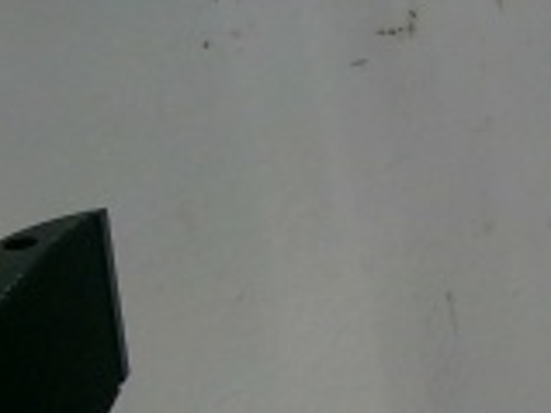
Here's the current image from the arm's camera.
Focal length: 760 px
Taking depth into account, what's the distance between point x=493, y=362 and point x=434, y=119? 9 centimeters.
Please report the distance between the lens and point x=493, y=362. 25 centimeters.
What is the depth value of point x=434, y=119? 25 centimeters.
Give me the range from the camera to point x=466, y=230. 25 centimeters.
